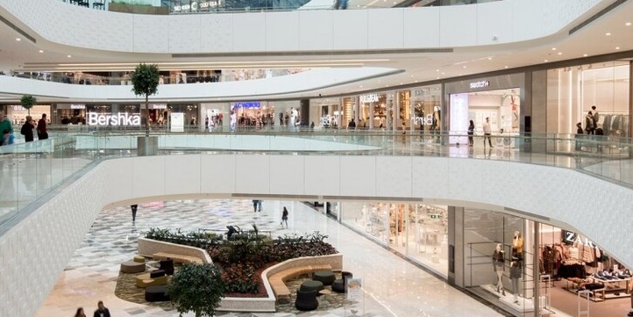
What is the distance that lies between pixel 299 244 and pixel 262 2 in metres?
10.8

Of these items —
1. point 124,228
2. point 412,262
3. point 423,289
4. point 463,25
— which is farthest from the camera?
point 124,228

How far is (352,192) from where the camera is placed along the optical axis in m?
19.2

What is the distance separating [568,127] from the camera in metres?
20.4

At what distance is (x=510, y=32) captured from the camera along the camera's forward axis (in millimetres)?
17533

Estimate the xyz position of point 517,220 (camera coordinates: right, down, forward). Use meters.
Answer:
(6.72, 2.08, 20.49)

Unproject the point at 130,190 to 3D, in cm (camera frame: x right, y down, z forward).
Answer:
(-553, 96, 1859)

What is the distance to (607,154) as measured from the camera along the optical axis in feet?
35.3

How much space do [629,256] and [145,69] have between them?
1450 cm

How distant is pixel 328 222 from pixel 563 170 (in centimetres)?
2362

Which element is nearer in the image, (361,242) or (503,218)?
(503,218)

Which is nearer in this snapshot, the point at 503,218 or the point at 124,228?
the point at 503,218

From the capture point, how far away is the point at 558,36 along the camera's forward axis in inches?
637

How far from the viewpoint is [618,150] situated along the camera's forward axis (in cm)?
1015

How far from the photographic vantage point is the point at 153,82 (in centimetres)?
1918

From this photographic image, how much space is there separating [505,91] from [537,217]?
9447 millimetres

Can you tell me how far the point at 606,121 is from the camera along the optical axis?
18.7 metres

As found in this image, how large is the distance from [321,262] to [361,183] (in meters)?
6.58

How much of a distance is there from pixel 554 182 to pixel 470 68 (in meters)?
9.92

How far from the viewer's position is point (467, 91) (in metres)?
26.1

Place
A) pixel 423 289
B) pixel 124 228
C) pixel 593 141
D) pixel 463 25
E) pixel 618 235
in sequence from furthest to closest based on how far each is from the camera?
1. pixel 124 228
2. pixel 423 289
3. pixel 463 25
4. pixel 593 141
5. pixel 618 235

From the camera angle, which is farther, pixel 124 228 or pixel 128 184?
pixel 124 228

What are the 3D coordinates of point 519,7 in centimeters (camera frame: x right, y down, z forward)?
(573, -426, 1727)
